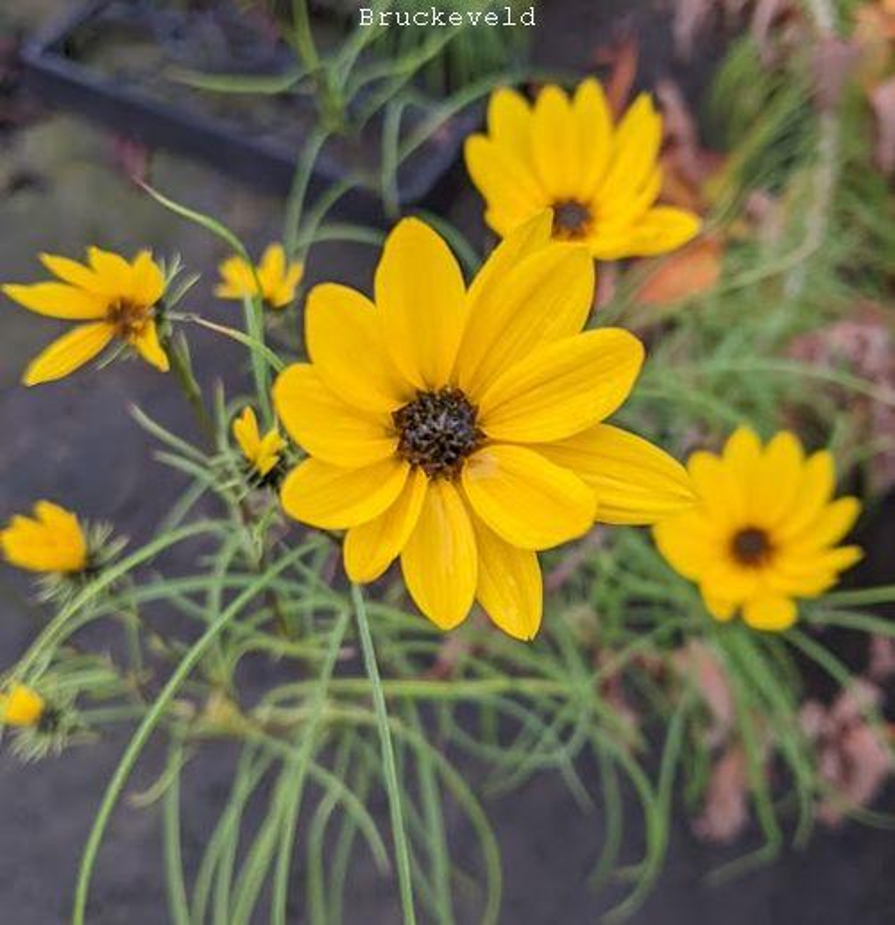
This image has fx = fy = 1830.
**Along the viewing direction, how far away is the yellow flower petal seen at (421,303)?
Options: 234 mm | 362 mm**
234 mm

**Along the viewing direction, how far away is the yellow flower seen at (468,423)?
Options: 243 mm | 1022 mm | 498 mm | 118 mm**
243 mm

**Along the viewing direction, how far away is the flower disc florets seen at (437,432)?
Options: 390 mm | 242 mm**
242 mm

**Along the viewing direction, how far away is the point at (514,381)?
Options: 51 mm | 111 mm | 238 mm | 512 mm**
238 mm

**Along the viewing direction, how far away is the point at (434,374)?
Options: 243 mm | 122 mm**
243 mm

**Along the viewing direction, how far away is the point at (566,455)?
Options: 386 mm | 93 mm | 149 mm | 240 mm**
240 mm

